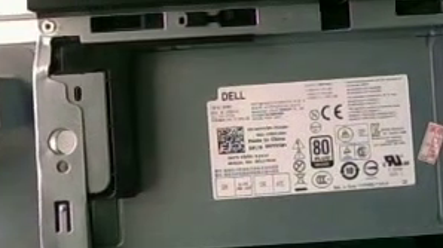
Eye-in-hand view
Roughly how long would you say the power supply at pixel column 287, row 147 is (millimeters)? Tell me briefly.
Probably 113 mm.
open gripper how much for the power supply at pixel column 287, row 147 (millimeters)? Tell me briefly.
Maybe 78 mm.
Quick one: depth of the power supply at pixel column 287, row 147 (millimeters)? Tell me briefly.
Around 223 mm.
